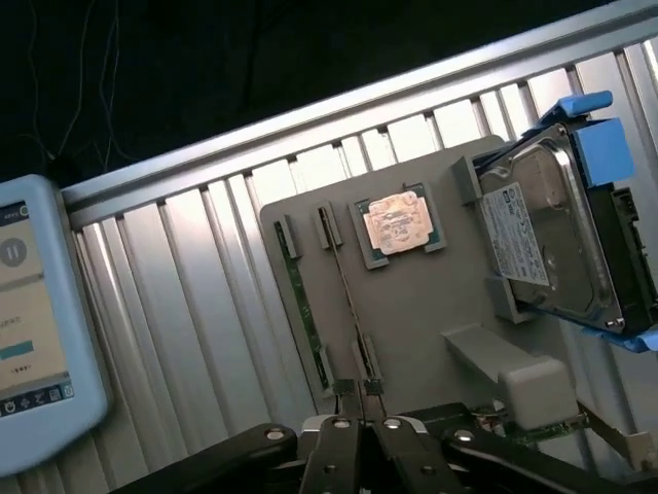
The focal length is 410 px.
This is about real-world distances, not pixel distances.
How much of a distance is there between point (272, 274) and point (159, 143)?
40.82 inches

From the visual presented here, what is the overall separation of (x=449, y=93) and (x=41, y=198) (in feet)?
1.132

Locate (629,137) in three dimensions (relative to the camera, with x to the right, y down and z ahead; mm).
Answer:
(245, -93, 324)

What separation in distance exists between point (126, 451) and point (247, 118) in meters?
0.997

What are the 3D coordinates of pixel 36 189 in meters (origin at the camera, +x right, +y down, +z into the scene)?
(-0.236, -0.050, 0.324)

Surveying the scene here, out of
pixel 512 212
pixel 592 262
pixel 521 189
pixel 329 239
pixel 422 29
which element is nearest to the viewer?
pixel 592 262

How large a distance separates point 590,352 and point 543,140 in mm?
219

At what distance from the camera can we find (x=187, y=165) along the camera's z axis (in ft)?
1.142

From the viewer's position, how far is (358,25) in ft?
3.773

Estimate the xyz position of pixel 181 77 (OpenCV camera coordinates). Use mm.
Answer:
(-437, -521, 1201)

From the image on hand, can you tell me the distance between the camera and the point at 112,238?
1.158 ft

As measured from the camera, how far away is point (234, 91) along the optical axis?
118.0cm

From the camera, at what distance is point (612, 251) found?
0.178 meters

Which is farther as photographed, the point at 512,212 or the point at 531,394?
the point at 512,212

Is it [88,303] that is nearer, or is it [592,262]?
[592,262]

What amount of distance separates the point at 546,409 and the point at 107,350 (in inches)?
13.40

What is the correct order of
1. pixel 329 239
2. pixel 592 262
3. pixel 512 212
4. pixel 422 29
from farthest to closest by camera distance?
pixel 422 29
pixel 329 239
pixel 512 212
pixel 592 262

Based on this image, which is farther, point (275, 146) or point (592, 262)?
point (275, 146)

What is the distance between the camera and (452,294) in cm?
32.6

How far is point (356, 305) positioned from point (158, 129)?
1.106 meters

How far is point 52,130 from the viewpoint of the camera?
1256mm

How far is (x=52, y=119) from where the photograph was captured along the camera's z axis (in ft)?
4.123

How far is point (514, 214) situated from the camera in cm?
24.6
